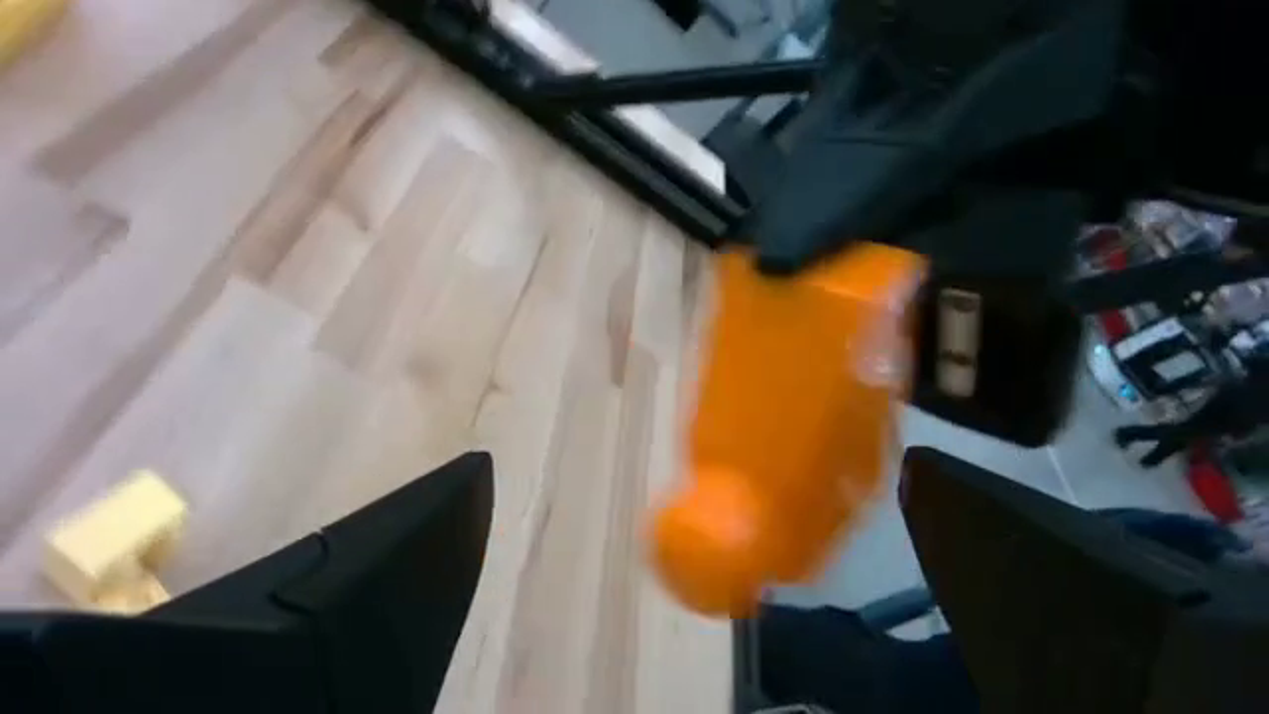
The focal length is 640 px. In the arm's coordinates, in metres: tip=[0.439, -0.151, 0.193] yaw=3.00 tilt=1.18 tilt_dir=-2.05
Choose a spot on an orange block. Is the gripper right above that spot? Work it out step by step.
Orange block: pixel (784, 447)
Spot straight below the gripper: (316, 703)
Offset right in the picture ≈ 0.015 m
Offset up in the picture ≈ 0.008 m
Picture right, in the arm's axes = (cos(yaw), sin(yaw)) = (cos(3.00), sin(3.00)) = (-0.990, 0.141)
Picture up, in the arm's axes = (-sin(yaw), cos(yaw)) = (-0.141, -0.990)
Move = offset right * picture right + offset up * picture up = 0.015 * (-0.990, 0.141) + 0.008 * (-0.141, -0.990) = (-0.016, -0.006) m
New position = tip + move = (0.439, -0.151) + (-0.016, -0.006) = (0.423, -0.157) m
Length of the move = sqrt((-0.016)^2 + (-0.006)^2) = 0.017 m
Lined up (within 0.02 m)? 0.017 < 0.02, so yes
